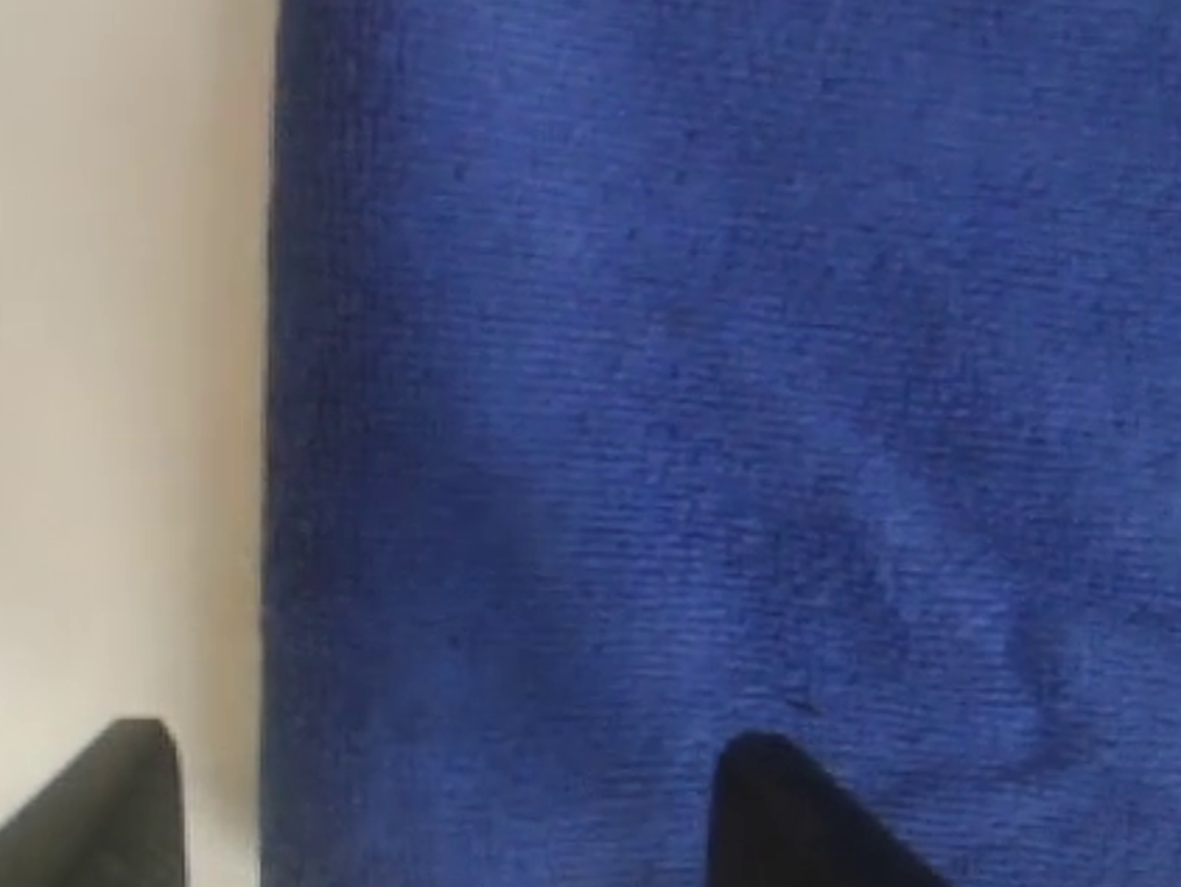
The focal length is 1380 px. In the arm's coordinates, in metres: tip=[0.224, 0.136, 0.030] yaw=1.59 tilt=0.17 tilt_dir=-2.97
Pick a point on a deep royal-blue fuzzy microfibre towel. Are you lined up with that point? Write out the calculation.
Deep royal-blue fuzzy microfibre towel: at (807, 258)
Spot straight below the gripper: (441, 806)
Error right in the picture: about 0.033 m
Error up in the picture: about 0.049 m
Picture right, in the arm's axes = (cos(yaw), sin(yaw)) = (cos(1.59), sin(1.59)) = (-0.019, 1.000)
Picture up, in the arm's axes = (-sin(yaw), cos(yaw)) = (-1.000, -0.019)
Move = error right * picture right + error up * picture up = 0.033 * (-0.019, 1.000) + 0.049 * (-1.000, -0.019) = (-0.050, 0.032) m
Target = tip + move = (0.224, 0.136) + (-0.050, 0.032) = (0.174, 0.168) m
Distance to move = sqrt((-0.050)^2 + 0.032^2) = 0.059 m
Lined up (within 0.02 m)? 0.059 >= 0.02, so no
